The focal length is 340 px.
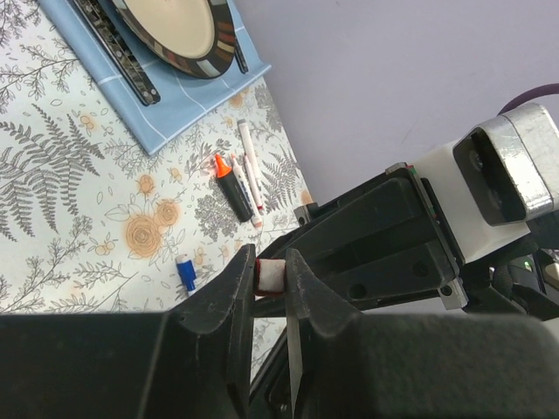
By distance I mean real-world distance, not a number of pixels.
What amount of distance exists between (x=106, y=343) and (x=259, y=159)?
1.692 ft

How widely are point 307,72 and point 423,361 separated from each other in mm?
626

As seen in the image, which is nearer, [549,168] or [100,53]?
[549,168]

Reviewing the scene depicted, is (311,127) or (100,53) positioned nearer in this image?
(100,53)

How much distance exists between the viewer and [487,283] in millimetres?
215

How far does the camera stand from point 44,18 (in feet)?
0.996

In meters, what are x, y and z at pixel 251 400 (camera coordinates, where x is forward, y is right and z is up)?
(0.414, -0.026, -0.228)

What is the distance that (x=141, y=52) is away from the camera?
0.354 m

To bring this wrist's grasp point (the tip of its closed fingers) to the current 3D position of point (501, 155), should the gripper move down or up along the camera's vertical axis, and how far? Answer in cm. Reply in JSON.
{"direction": "up", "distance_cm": 3.9}

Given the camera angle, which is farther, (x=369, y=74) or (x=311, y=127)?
(x=311, y=127)

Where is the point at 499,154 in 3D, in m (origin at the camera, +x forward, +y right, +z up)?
(0.123, 0.082, 0.021)

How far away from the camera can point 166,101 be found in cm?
37.6

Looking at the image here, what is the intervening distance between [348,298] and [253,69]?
460mm

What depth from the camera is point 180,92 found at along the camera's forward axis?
39.6 cm

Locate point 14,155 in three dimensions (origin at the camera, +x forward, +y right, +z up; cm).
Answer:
(26.5, -20.3, 4.5)

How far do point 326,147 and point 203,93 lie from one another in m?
0.291

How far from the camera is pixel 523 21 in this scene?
0.450 metres

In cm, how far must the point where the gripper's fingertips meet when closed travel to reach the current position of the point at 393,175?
6.9

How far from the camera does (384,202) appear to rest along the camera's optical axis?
0.510 ft

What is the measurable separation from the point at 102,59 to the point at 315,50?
37.2 cm

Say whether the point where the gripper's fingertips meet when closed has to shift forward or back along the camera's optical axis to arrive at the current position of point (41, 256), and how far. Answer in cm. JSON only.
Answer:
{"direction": "forward", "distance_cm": 11.8}

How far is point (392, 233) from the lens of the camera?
157mm

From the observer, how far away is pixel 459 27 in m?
0.488

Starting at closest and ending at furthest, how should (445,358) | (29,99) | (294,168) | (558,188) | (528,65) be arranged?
1. (445,358)
2. (558,188)
3. (29,99)
4. (528,65)
5. (294,168)

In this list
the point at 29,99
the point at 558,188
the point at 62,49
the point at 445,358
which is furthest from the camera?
the point at 62,49

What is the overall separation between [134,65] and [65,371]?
364 millimetres

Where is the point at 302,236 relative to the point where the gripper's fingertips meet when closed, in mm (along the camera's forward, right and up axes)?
(24, 16, 6)
